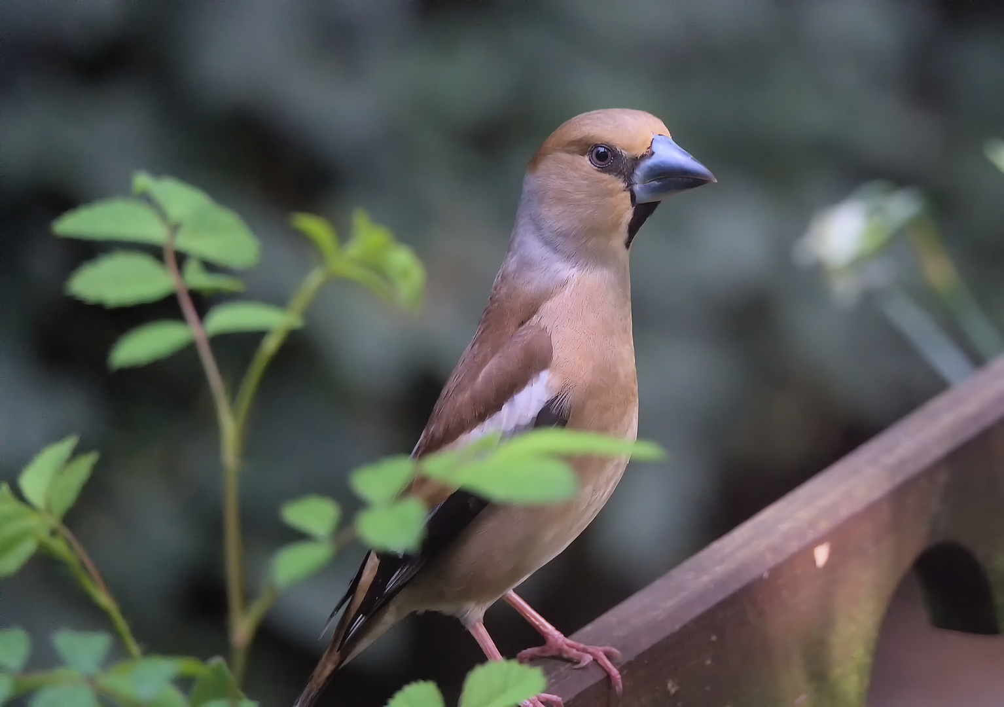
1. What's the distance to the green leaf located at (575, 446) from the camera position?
33.1 cm
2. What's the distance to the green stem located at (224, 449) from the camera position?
35.9 cm
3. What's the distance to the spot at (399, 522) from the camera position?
32.7 cm
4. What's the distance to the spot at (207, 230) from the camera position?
37.4 cm
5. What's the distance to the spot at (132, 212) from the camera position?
36.9 cm
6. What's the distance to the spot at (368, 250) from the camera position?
37.7 cm
